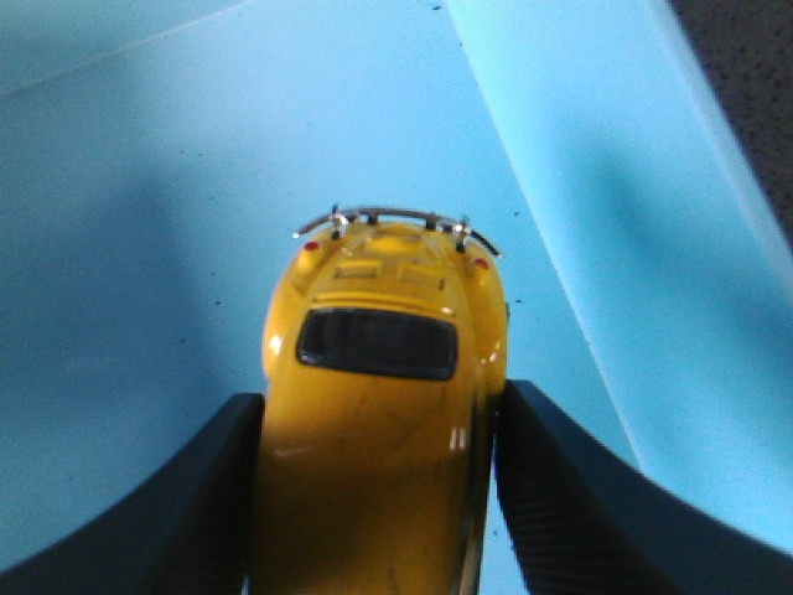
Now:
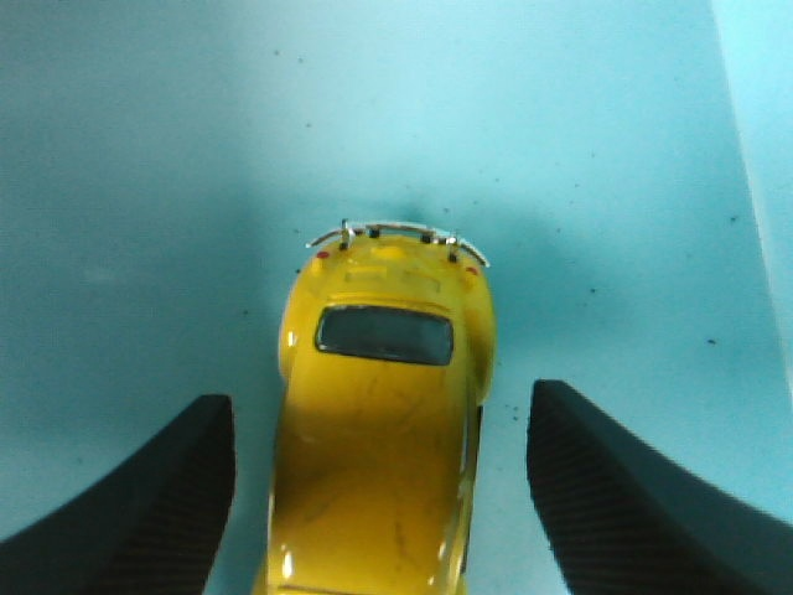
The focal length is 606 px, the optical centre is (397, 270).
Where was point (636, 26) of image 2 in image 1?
[426, 95]
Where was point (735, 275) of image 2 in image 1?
[526, 258]
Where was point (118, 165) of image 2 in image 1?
[63, 255]
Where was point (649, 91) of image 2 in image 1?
[443, 138]
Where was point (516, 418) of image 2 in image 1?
hidden
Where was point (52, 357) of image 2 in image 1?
[32, 408]
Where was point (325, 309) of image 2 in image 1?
moved
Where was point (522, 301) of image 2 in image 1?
hidden
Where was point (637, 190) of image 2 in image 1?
[447, 209]
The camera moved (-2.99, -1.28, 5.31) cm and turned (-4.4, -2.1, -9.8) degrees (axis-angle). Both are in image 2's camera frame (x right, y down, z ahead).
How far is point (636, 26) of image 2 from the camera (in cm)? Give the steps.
Match in image 1: (426, 95)
Lens distortion: small
With the camera's turn undone = (426, 95) rotated by (4.4, 2.1, 9.8) degrees = (484, 53)
Parallax in x = 484 - 636 = -152 px
Pixels from centre = 484 - 397 = 87 px
Depth = (focal length * move right - pixels from centre * move ahead) / parallax = (606 * (-2.99) - 87 * 5.31) / (-152) = (-1811.94 - 461.97) / (-152) = -2273.91 / (-152) = 15.0 cm
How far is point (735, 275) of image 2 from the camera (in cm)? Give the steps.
Match in image 1: (526, 258)
Lens distortion: small
With the camera's turn undone = (526, 258) rotated by (4.4, 2.1, 9.8) degrees = (554, 236)
Parallax in x = 554 - 735 = -181 px
Pixels from centre = 554 - 397 = 157 px
Depth = (focal length * move right - pixels from centre * move ahead) / parallax = (606 * (-2.99) - 157 * 5.31) / (-181) = (-1811.94 - 833.67) / (-181) = -2645.61 / (-181) = 14.6 cm
